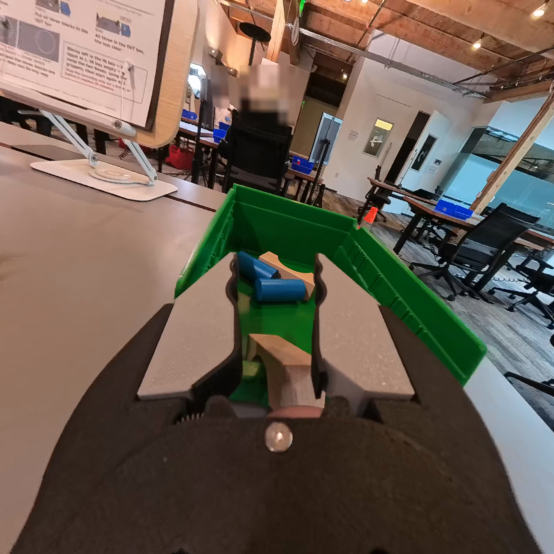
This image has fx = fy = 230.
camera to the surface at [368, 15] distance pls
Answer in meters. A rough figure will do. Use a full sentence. The z-distance from the camera to the surface at [368, 15] is 4.44 m.
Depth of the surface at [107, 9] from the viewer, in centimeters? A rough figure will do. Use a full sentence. Looking through the camera, the surface at [107, 9] is about 33 cm away.
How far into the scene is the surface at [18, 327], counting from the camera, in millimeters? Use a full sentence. Along the camera's viewing axis, the surface at [18, 327] is 185 mm out.
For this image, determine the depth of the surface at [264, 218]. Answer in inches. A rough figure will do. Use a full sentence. The distance from the camera to the surface at [264, 218] is 15 in.
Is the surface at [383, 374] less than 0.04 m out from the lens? No.
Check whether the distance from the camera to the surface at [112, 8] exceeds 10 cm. Yes.
